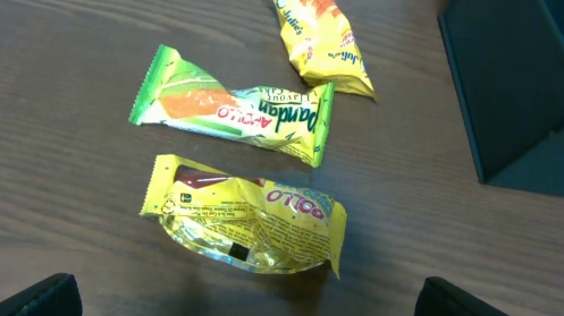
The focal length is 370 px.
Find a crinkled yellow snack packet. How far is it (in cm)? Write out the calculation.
Location: (263, 225)
Edge pixels: (146, 196), (342, 245)
Size in the image = √((342 - 146)² + (245 - 196)²) = 202 px
True size ≈ 10.3 cm
Distance = focal length × true size / size in the image = 370 × 10.3 / 202 = 18.9 cm
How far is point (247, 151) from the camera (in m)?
0.236
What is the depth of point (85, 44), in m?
0.273
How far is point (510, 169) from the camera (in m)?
0.223
